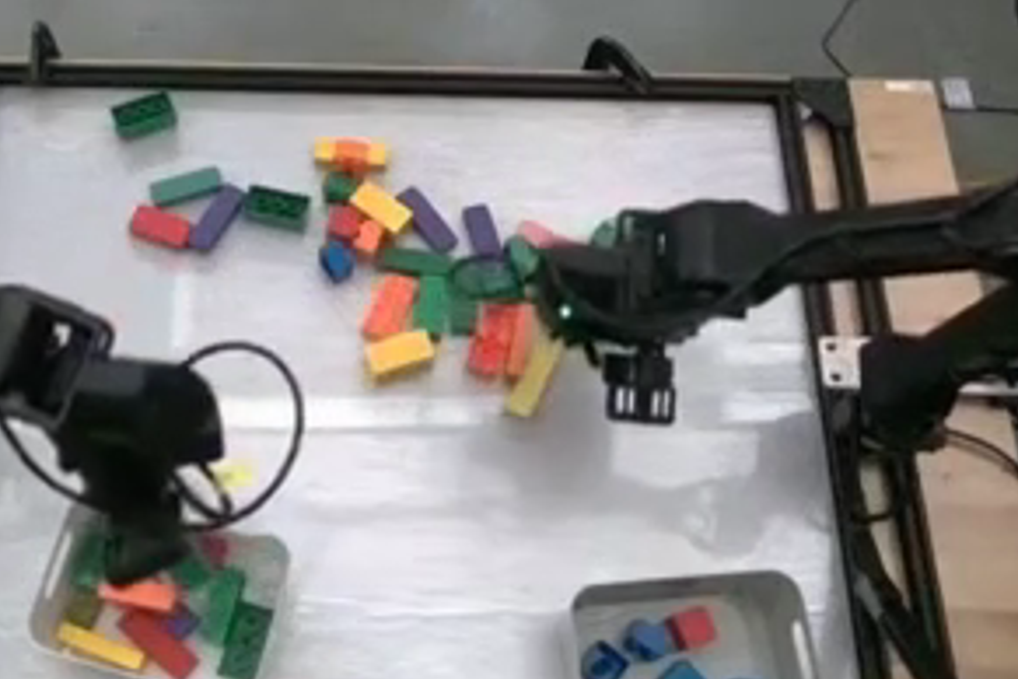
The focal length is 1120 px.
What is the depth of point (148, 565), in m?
0.762
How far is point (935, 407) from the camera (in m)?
0.896
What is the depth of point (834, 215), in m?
0.732
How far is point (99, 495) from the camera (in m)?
0.808
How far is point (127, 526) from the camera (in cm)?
78.2
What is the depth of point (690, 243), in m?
0.765
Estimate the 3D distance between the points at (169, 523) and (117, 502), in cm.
5.8
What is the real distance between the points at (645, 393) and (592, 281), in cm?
14.6
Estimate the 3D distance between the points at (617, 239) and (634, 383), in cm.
12.4
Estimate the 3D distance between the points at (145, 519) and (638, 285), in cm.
38.8
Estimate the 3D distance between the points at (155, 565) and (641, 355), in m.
0.430
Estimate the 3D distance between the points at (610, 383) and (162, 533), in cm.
38.9
